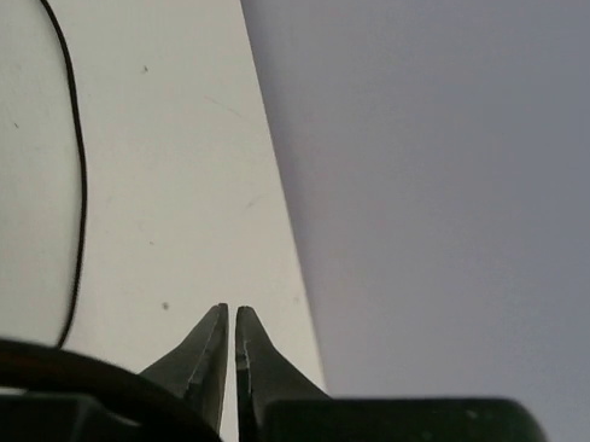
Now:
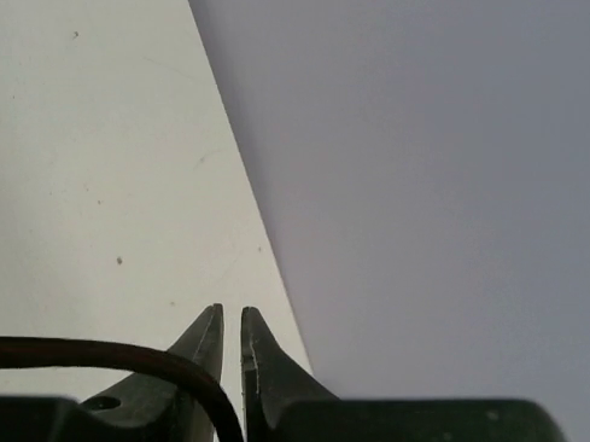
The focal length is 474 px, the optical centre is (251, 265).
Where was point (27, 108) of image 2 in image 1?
[92, 141]
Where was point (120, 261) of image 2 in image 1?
[164, 306]
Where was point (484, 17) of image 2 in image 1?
[562, 99]
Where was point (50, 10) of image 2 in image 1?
[124, 43]
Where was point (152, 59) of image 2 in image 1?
[213, 100]
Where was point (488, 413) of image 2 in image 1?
on the gripper
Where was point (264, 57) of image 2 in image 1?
[323, 108]
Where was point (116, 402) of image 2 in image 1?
on the gripper
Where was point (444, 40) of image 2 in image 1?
[517, 116]
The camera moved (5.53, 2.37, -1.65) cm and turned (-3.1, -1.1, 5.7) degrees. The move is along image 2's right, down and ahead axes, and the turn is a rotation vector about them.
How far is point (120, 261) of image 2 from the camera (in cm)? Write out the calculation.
In image 1: (164, 306)
Lens distortion: small
Without the rotation = (164, 306) rotated by (3.1, 1.1, -5.7) degrees = (177, 288)
Parallax in x = 177 - 120 = 57 px
Pixels from centre = 177 - 251 = -74 px
Depth = (focal length · move right - pixels from centre · move ahead) / parallax = (474 · 5.53 - (-74) · (-1.65)) / 57 = (2621.22 - 122.1) / 57 = 2499.12 / 57 = 43.8 cm
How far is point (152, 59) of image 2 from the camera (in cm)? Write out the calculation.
In image 1: (213, 100)
Lens distortion: small
Without the rotation = (213, 100) rotated by (3.1, 1.1, -5.7) degrees = (204, 75)
Parallax in x = 204 - 152 = 52 px
Pixels from centre = 204 - 251 = -47 px
Depth = (focal length · move right - pixels from centre · move ahead) / parallax = (474 · 5.53 - (-47) · (-1.65)) / 52 = (2621.22 - 77.55) / 52 = 2543.67 / 52 = 48.9 cm
